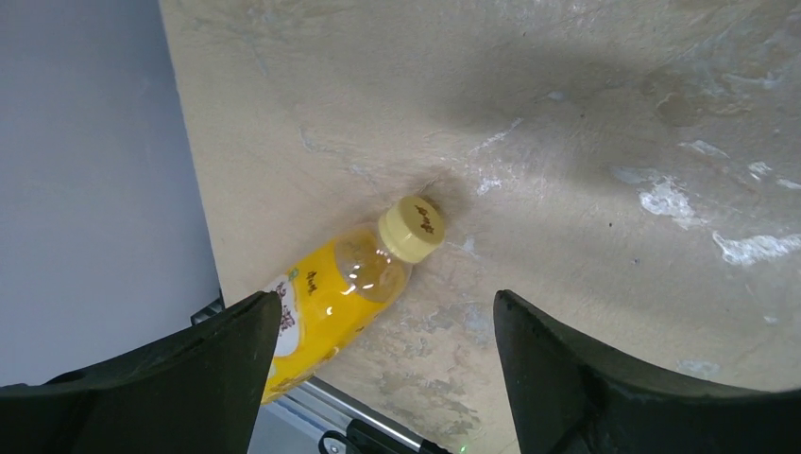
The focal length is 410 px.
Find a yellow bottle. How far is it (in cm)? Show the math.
Position in the image: (343, 284)
Edges: (307, 256), (365, 326)
Apparent span = √((365 − 307)² + (326 − 256)²) = 91 px
Actual span ≈ 5.1 cm
Distance = focal length × actual span / apparent span = 410 × 5.1 / 91 = 23.0 cm
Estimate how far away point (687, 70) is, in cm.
13.9
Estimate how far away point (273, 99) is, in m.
0.233
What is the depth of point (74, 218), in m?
0.274
